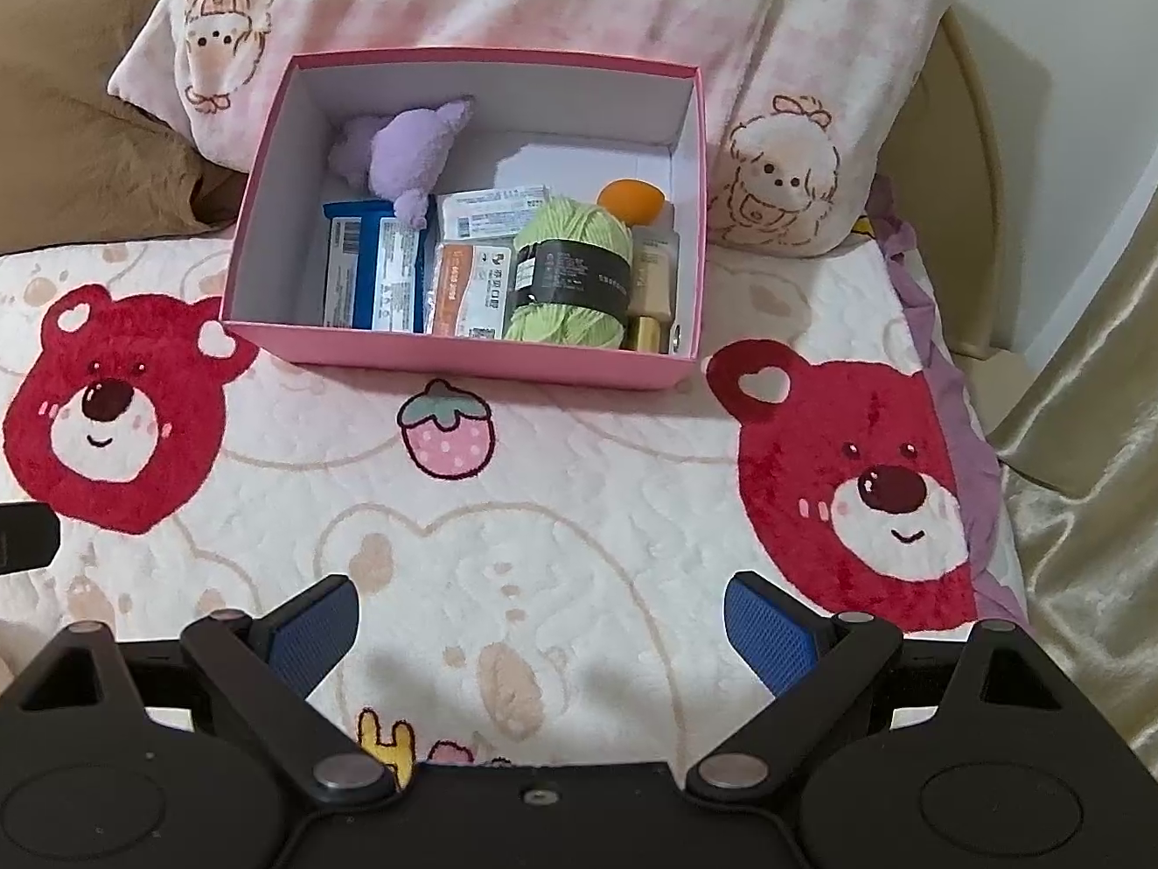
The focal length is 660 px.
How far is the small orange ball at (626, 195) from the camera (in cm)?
44.4
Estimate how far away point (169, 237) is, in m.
0.481
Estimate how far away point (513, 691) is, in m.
0.323
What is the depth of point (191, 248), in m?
0.474
